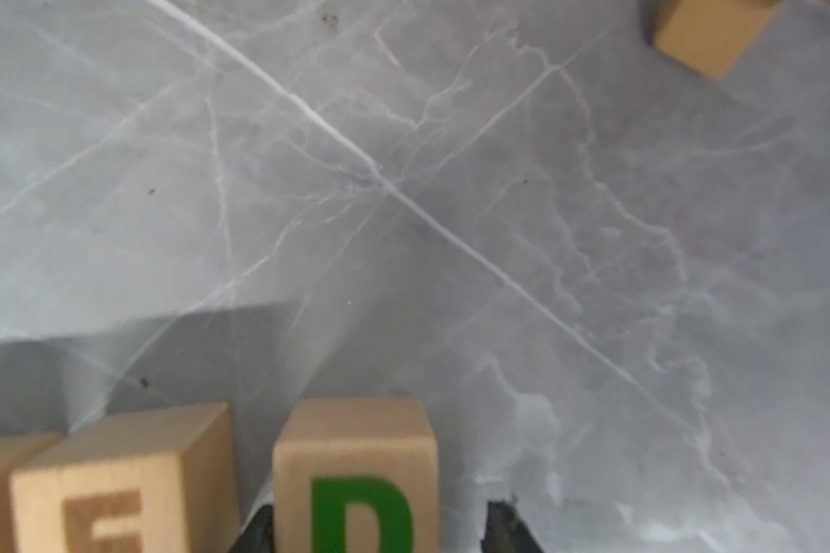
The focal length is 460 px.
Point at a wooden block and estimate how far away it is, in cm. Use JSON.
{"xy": [357, 447], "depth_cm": 8.2}
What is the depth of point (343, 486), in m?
0.08
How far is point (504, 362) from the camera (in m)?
0.11
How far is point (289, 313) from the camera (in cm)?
11.1
